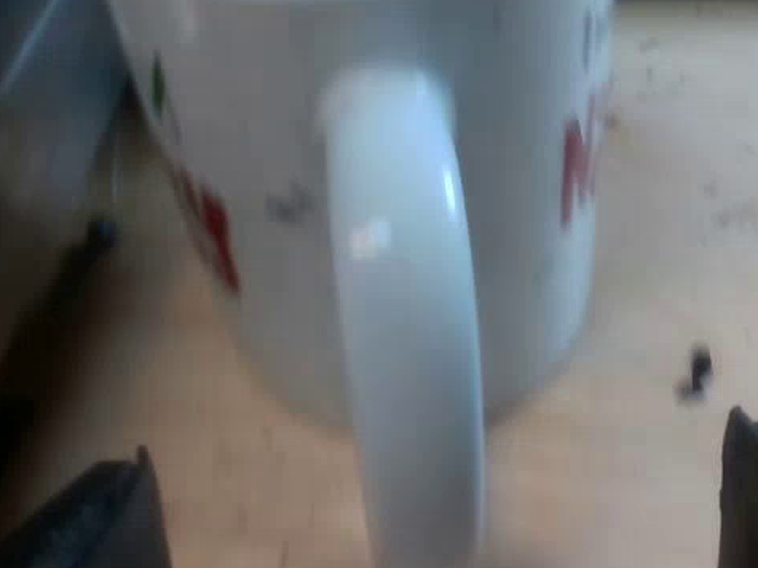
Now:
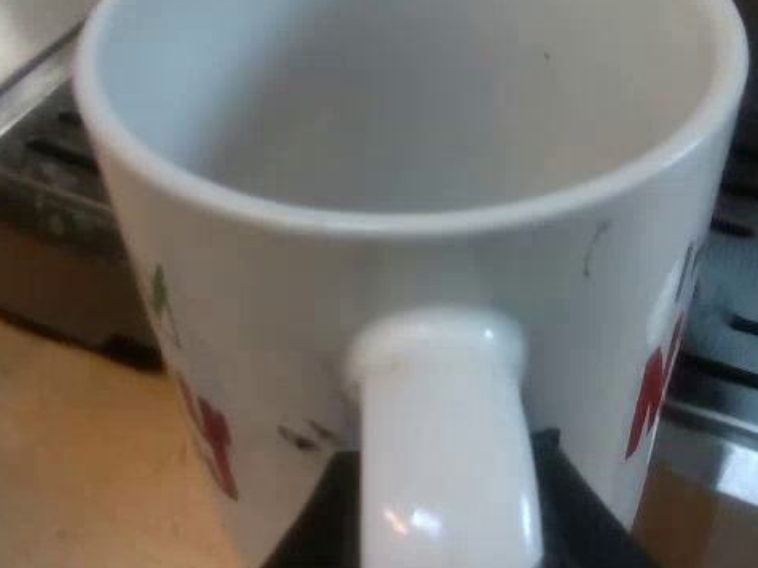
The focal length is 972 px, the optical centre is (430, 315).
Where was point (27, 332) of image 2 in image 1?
out of view
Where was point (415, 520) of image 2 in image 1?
moved
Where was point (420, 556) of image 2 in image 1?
moved
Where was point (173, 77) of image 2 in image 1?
out of view
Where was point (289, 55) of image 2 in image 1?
out of view
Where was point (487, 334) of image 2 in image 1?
moved
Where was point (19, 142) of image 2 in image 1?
out of view
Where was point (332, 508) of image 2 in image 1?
on the gripper
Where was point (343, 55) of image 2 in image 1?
out of view
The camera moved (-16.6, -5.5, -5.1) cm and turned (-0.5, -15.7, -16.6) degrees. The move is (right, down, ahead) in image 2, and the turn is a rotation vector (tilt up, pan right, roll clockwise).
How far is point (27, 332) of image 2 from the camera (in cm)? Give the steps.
In image 1: out of view, so can't triangulate
Depth by eye ≈ 33.7 cm
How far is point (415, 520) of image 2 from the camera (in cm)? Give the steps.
In image 1: it moved, so can't triangulate
Depth by eye ≈ 8.8 cm
